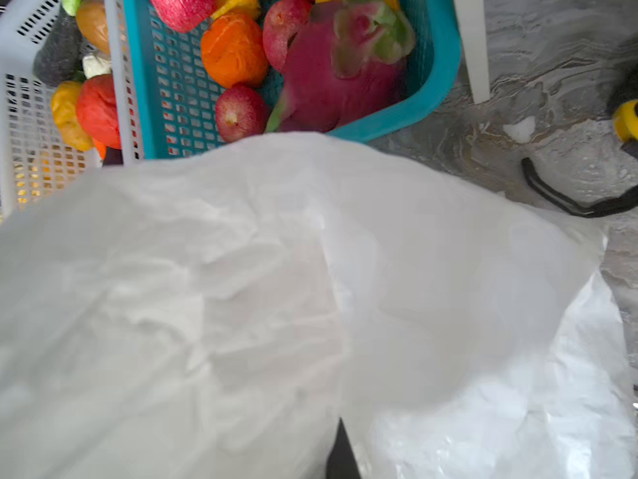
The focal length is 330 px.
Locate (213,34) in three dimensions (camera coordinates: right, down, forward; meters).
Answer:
(-0.101, -0.184, 0.321)

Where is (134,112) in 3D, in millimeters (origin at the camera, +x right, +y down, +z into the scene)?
(-175, -113, 317)

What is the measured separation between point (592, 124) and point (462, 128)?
0.087 m

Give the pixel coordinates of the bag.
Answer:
(228,319)

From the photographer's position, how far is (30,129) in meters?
0.465

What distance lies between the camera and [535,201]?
24.8 cm

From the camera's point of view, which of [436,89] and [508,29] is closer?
[436,89]

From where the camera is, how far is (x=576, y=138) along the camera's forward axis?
0.236 meters

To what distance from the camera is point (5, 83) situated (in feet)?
1.481

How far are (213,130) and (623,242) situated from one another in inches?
14.21

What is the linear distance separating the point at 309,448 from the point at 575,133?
0.912ft

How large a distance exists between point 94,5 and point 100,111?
0.404 ft

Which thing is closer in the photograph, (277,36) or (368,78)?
(368,78)

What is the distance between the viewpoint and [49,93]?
1.590ft

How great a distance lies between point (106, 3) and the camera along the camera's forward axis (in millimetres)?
322

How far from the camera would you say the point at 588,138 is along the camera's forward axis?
9.19 inches

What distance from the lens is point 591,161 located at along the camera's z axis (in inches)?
9.15

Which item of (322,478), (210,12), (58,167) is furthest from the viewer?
(58,167)
